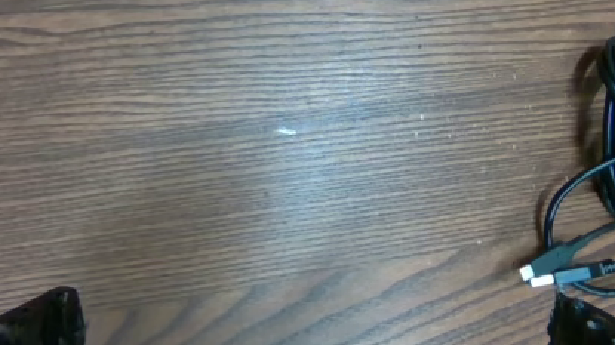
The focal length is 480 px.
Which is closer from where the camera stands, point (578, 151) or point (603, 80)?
point (603, 80)

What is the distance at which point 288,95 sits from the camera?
10.65 inches

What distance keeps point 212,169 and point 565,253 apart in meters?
0.20

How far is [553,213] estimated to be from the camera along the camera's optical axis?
27.5cm

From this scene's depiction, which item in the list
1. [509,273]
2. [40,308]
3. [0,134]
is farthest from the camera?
[509,273]

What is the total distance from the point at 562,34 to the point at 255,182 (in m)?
0.21

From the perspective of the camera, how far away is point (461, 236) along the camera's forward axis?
0.28 meters

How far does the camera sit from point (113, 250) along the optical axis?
25.8 centimetres

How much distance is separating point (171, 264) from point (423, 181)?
14.7 cm

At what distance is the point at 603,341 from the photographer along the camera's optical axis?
3.07 inches

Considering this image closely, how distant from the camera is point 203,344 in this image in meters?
0.26

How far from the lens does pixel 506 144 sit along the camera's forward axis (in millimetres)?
285

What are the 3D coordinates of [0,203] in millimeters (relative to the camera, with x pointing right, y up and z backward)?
(-157, -16, -252)

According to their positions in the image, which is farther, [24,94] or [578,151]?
[578,151]

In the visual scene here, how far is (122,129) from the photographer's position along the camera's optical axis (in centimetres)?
26.0

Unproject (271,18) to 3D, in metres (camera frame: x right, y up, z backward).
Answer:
(-0.020, 0.088, -0.270)

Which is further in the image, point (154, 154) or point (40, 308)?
point (154, 154)

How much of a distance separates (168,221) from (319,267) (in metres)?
0.09

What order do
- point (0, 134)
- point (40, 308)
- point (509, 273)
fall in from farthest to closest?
point (509, 273) > point (0, 134) > point (40, 308)

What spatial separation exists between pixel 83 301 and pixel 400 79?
21.1 centimetres

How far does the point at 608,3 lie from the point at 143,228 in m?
0.32

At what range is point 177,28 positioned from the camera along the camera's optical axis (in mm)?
264

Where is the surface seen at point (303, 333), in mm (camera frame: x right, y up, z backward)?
(-2, -88, -269)
